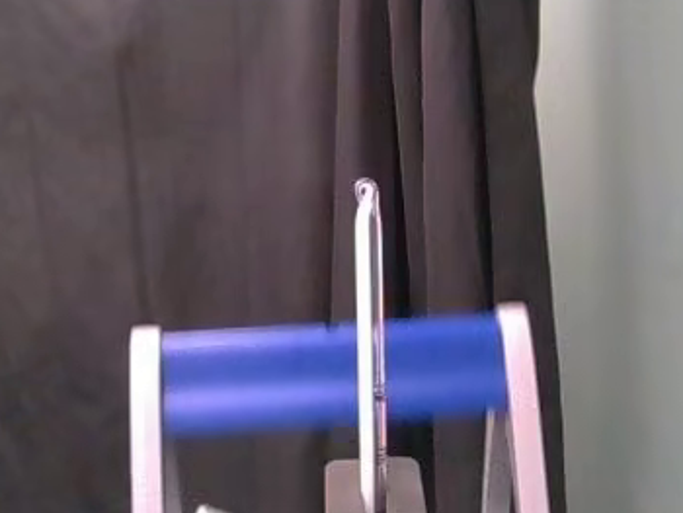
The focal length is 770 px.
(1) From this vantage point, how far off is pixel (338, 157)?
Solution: approximately 1099 mm
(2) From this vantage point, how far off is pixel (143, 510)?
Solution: approximately 544 mm
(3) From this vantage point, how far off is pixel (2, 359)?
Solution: approximately 1356 mm
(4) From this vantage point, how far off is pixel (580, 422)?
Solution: approximately 1369 mm
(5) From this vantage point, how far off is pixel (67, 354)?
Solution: approximately 1335 mm
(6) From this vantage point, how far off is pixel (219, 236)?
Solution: approximately 1265 mm
